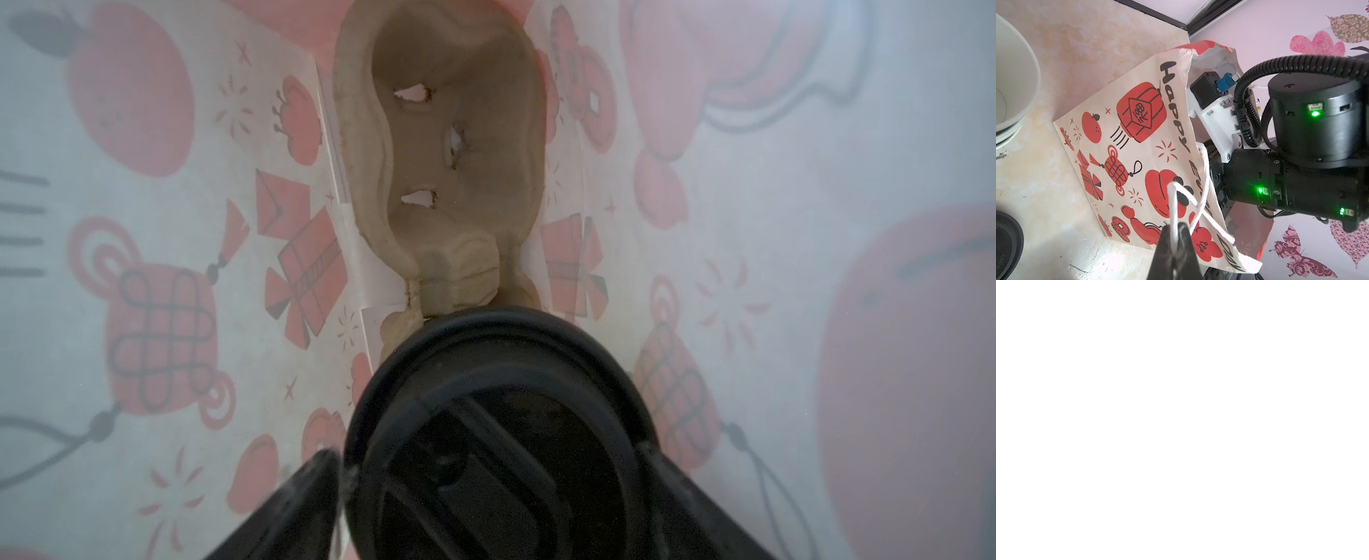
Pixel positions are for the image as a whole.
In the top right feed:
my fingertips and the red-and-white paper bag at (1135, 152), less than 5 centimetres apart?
no

